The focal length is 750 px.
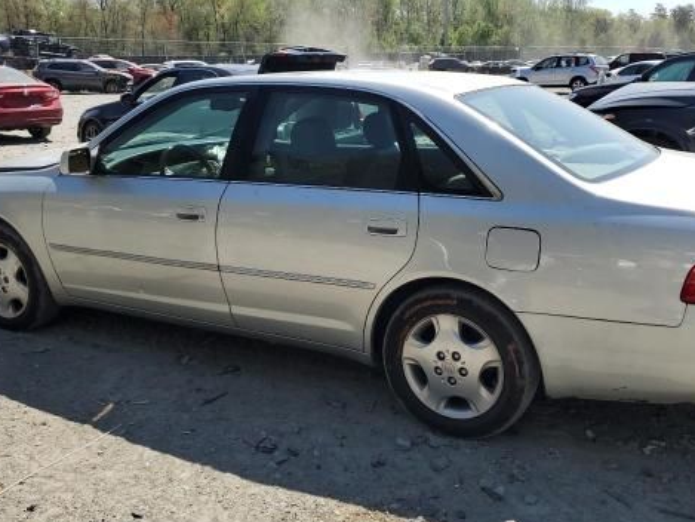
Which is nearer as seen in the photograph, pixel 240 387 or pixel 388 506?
pixel 388 506

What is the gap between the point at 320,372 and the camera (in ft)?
13.6

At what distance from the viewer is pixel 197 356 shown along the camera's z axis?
440 centimetres

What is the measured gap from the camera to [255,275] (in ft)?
12.2

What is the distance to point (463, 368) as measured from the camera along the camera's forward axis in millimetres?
3279

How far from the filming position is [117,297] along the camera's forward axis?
4328mm

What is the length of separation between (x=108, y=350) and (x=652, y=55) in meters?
31.4

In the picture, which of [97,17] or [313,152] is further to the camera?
[97,17]

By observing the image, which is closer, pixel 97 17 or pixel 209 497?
pixel 209 497

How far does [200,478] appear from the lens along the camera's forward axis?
10.4 feet

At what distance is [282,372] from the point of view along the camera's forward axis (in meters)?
4.16

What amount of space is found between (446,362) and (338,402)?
0.73m

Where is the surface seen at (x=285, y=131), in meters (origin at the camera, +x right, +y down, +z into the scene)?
(-0.31, -0.65, 3.76)

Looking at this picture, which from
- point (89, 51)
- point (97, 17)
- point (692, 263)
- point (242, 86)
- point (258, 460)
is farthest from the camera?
point (97, 17)

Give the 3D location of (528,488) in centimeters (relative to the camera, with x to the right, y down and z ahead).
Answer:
(73, 92, 301)

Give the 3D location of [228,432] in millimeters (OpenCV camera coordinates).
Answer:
(-554, 802, 3556)

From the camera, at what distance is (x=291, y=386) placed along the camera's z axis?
3.99 metres

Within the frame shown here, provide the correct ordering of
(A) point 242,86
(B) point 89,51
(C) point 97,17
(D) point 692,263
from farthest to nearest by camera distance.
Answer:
1. (C) point 97,17
2. (B) point 89,51
3. (A) point 242,86
4. (D) point 692,263

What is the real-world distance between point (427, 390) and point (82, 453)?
1.57m

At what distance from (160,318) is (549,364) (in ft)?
7.23

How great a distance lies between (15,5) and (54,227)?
8001 cm

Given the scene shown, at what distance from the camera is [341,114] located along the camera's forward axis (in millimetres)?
3627

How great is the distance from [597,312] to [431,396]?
0.88 meters
